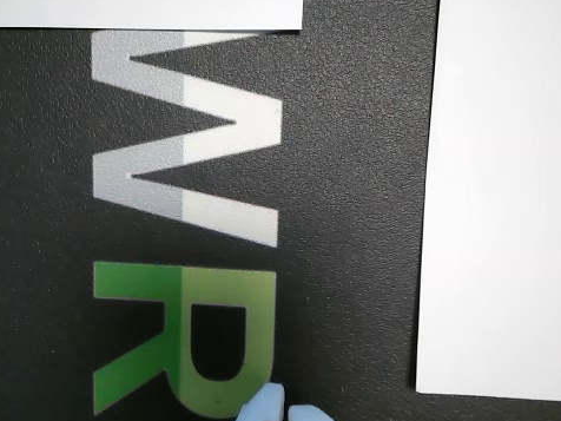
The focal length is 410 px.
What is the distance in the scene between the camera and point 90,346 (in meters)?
0.144

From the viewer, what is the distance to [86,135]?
0.453ft

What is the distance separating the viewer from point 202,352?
0.142 meters

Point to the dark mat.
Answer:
(361,146)

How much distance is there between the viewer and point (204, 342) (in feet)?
0.465

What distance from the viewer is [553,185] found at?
13.0 centimetres

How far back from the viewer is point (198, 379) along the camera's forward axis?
142 mm

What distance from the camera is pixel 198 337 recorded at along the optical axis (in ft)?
0.465
